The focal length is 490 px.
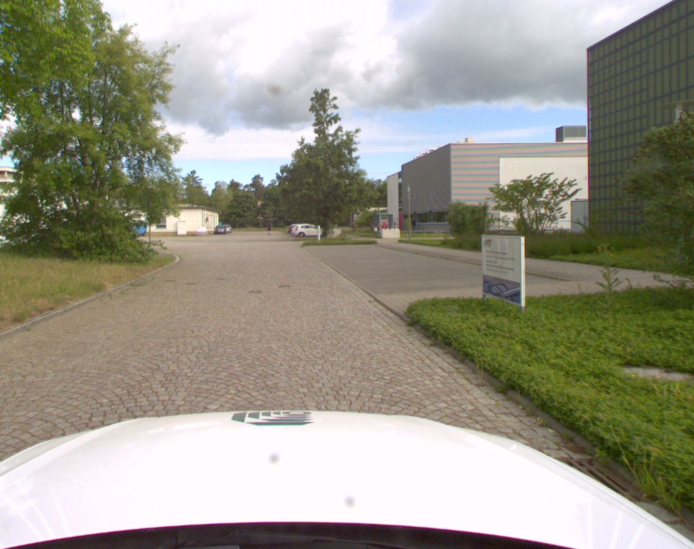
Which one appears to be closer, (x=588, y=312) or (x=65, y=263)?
(x=588, y=312)

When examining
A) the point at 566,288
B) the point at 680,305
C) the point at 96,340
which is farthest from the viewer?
the point at 566,288

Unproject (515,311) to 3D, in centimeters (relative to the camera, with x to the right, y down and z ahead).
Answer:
(233, 48, 758)

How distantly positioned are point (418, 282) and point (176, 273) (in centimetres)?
803

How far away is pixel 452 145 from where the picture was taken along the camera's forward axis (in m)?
46.9

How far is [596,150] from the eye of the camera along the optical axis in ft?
89.7

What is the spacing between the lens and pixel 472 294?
34.5 feet

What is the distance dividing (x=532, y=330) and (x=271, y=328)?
3549 mm

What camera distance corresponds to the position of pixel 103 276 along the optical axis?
12.3 metres

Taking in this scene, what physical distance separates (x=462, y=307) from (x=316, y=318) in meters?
2.38

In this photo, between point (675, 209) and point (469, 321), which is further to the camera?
point (675, 209)

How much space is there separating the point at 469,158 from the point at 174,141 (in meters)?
37.4

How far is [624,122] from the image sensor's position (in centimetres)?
2521

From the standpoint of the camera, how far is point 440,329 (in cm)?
689

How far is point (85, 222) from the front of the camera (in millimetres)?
14674

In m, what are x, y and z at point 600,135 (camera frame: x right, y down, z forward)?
(12.63, -7.17, 26.93)

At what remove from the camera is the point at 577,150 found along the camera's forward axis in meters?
48.8

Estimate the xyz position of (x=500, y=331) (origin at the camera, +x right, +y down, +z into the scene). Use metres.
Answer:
(1.87, 0.68, 6.69)

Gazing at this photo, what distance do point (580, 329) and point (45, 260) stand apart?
1407 cm

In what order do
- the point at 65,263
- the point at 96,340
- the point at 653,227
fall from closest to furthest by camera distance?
the point at 96,340 → the point at 653,227 → the point at 65,263

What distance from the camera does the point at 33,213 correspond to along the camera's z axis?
15371 mm

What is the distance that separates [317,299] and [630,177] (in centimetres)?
588

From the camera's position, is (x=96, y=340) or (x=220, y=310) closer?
(x=96, y=340)
